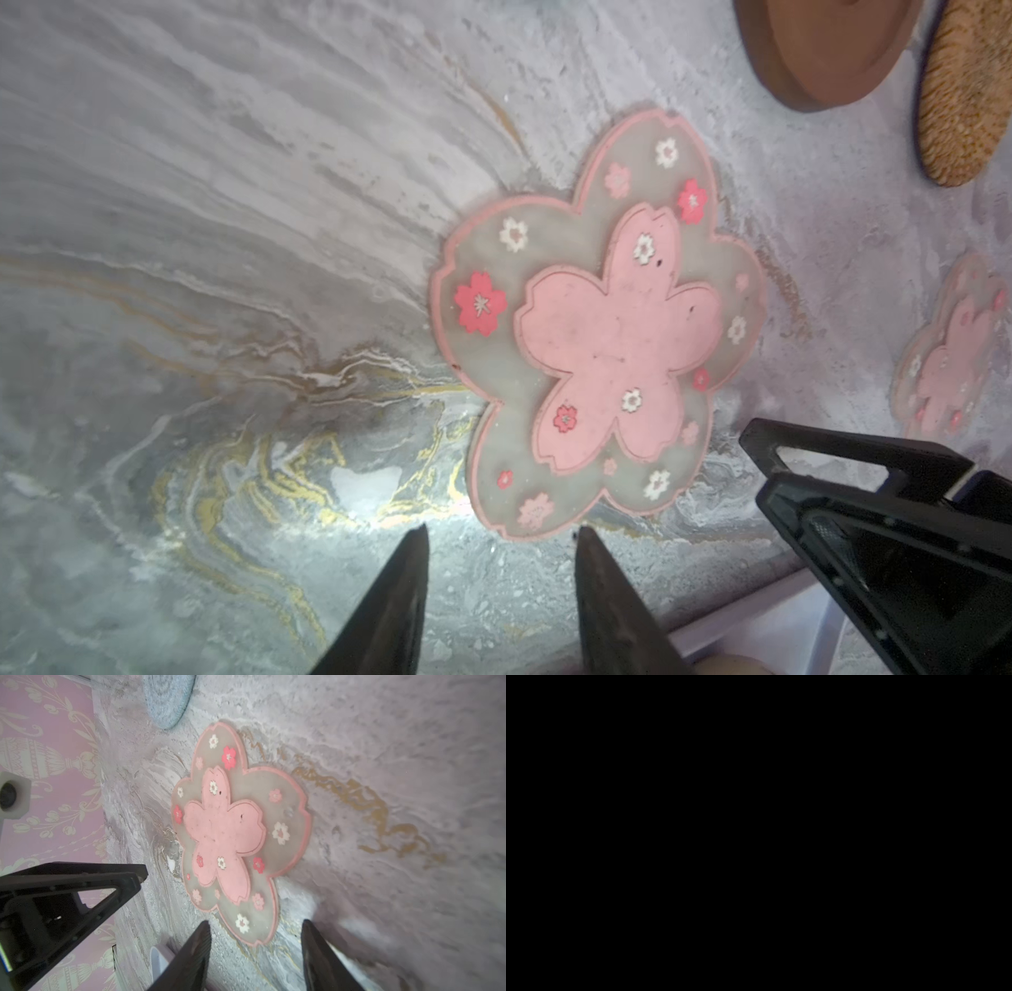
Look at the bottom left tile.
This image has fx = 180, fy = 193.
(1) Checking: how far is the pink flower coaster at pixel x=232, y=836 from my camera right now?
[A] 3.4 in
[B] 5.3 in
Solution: [B] 5.3 in
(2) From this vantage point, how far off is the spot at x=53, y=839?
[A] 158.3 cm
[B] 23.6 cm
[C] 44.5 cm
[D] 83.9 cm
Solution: [C] 44.5 cm
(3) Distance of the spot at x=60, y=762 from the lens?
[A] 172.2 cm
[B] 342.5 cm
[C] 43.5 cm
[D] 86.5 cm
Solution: [C] 43.5 cm
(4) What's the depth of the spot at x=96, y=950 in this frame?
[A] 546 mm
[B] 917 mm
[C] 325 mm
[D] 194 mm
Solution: [A] 546 mm
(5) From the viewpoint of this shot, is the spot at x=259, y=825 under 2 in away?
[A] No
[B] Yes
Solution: [A] No
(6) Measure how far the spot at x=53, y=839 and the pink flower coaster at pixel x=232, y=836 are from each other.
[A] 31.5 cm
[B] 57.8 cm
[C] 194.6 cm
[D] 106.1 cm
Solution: [B] 57.8 cm
